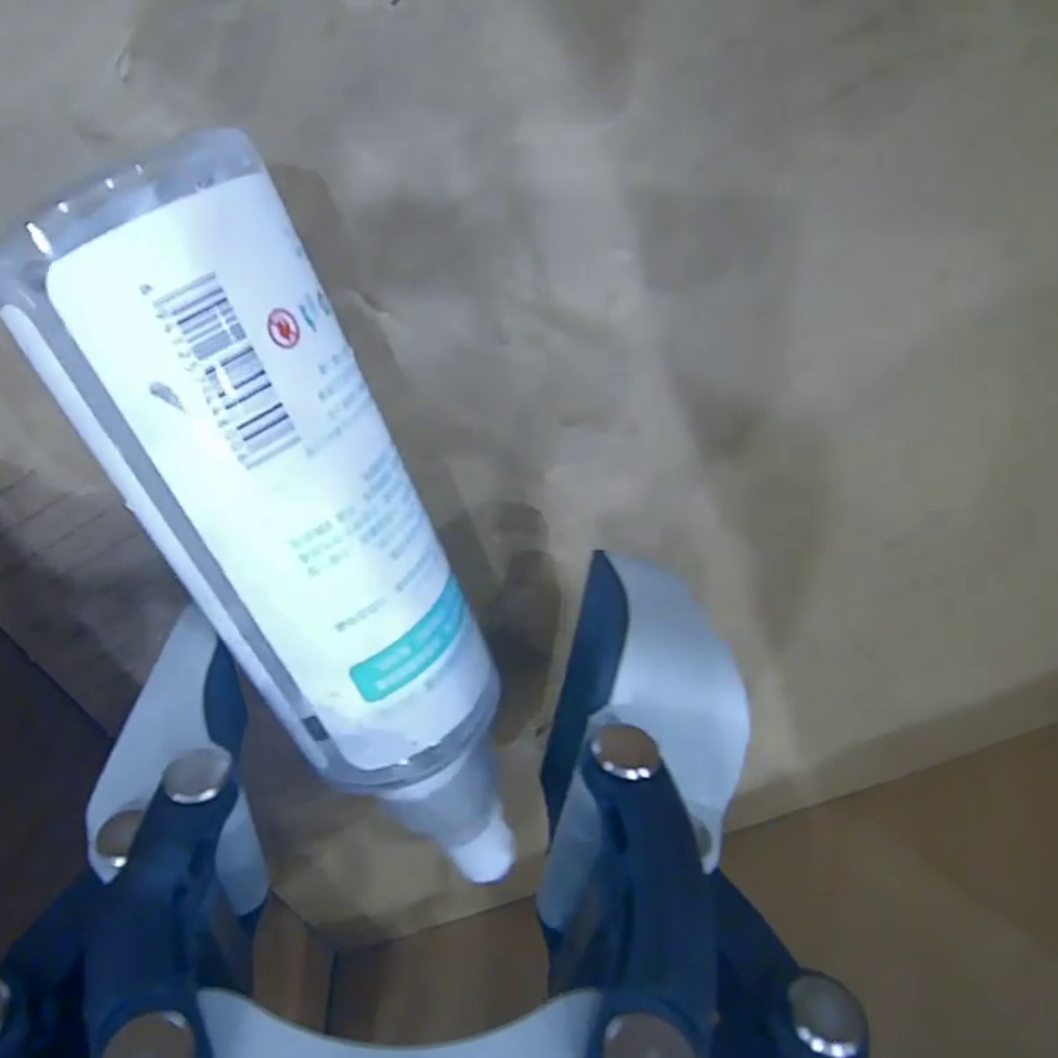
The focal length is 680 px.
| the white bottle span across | 3.4 cm |
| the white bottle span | 10.9 cm |
